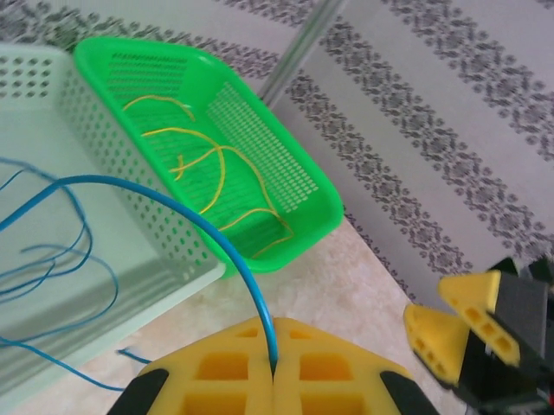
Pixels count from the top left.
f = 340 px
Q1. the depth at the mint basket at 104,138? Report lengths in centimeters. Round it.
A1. The depth of the mint basket at 104,138 is 40 cm.

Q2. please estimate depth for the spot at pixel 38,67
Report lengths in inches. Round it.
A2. Relative to the camera, the spot at pixel 38,67 sits at a depth of 16 in.

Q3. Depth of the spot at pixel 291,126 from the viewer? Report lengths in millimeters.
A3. The distance between the lens and the spot at pixel 291,126 is 818 mm.

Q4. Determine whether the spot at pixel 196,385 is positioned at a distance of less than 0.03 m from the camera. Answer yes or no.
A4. No

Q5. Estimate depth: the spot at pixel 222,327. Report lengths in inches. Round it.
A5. The spot at pixel 222,327 sits 16 in from the camera.

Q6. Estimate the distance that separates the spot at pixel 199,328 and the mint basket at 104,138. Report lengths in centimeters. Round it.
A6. Between the spot at pixel 199,328 and the mint basket at 104,138, the distance is 25 cm.

